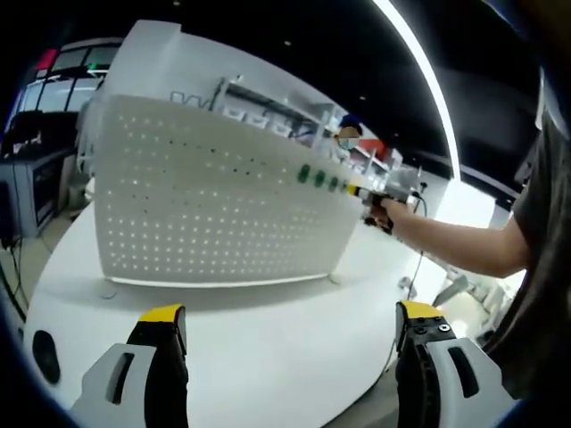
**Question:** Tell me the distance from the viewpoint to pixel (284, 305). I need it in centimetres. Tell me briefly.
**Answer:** The camera is separated from pixel (284, 305) by 44.7 centimetres.

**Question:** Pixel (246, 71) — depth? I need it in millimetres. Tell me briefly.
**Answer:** Looking through the camera, pixel (246, 71) is about 2149 millimetres away.

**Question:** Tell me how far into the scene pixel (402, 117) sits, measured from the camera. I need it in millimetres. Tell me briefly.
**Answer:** In this image, the depth of pixel (402, 117) is roughly 2813 millimetres.

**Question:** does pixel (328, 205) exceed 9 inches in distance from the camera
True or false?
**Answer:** True

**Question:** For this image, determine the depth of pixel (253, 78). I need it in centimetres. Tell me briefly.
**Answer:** Pixel (253, 78) sits 225.1 centimetres from the camera.

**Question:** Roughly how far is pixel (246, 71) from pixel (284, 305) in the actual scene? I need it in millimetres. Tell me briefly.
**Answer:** The straight-line distance between pixel (246, 71) and pixel (284, 305) is 2991 millimetres.

